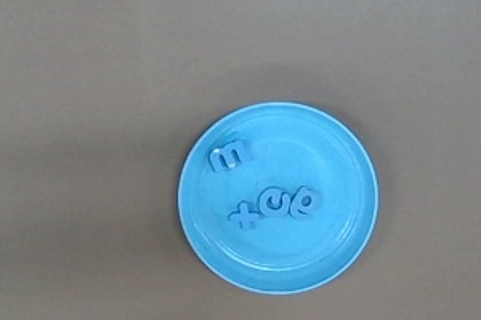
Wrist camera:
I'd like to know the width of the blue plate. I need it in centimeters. Around 19.7 centimeters
